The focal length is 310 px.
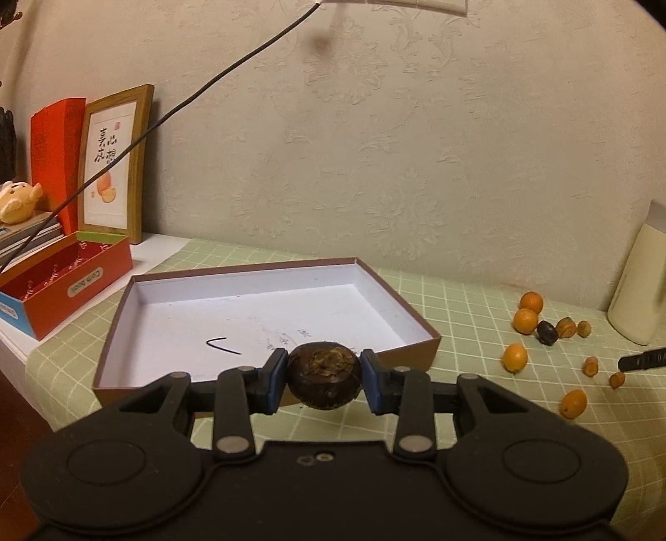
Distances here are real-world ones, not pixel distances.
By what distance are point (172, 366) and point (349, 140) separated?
43.8 centimetres

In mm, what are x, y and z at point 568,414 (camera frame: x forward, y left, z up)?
(237, -262, -143)

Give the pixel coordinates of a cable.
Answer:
(207, 84)

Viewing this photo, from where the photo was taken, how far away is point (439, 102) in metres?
0.429

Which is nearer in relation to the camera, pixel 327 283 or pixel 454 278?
pixel 327 283

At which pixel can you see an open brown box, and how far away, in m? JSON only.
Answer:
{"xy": [137, 316], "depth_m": 0.353}

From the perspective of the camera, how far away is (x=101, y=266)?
393mm

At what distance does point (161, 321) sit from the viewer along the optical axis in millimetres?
353

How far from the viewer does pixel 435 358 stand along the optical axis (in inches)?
13.30

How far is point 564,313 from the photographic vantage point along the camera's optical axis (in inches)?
17.75

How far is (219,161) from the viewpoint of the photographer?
55.7 cm

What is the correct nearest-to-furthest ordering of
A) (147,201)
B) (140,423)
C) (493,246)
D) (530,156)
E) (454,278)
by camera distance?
(140,423) → (530,156) → (493,246) → (454,278) → (147,201)

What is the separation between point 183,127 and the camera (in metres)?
0.541

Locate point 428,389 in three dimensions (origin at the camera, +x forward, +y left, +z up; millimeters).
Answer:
(87, -31, -33)

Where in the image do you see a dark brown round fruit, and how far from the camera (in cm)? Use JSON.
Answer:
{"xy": [325, 374], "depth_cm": 13.0}

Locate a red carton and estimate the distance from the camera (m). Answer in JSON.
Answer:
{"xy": [67, 279], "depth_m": 0.320}

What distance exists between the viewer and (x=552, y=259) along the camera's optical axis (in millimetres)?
484

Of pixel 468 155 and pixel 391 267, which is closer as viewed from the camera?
pixel 468 155

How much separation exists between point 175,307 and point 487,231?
522 mm

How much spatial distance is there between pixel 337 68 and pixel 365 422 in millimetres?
524

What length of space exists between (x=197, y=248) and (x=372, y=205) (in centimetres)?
33.9
